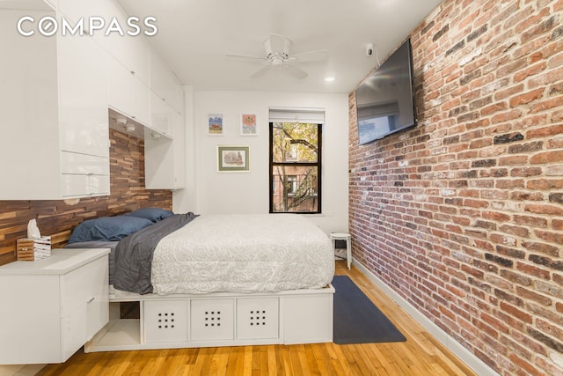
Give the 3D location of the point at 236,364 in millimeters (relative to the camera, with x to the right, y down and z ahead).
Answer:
(-310, 1211, 1756)

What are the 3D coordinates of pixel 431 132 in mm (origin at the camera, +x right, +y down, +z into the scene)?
(1265, -467, 2162)

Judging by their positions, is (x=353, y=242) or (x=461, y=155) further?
(x=353, y=242)

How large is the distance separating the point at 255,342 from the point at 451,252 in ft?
5.35

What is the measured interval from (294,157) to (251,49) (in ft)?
6.56

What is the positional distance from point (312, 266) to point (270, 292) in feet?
1.23

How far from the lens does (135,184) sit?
3051 millimetres

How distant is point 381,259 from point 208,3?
122 inches

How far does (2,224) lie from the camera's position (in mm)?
1492

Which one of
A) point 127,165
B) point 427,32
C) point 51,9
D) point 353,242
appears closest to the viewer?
point 51,9

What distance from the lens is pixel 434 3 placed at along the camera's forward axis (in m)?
2.07

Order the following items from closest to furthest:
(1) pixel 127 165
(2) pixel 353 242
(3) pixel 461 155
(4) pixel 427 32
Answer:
(3) pixel 461 155 → (4) pixel 427 32 → (1) pixel 127 165 → (2) pixel 353 242

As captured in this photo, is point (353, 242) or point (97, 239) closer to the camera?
point (97, 239)

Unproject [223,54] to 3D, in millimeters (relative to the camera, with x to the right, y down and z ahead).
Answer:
(-647, -1479, 2836)

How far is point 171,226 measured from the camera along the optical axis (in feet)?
8.15

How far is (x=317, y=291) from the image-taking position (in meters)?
1.95

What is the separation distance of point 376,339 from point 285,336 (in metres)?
0.72

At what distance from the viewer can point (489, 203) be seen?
5.26 feet

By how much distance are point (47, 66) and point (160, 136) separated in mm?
1693

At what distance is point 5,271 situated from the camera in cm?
135

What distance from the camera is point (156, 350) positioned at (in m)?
1.91

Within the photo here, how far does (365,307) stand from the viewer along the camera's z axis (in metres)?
2.53

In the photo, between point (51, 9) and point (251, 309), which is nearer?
point (51, 9)
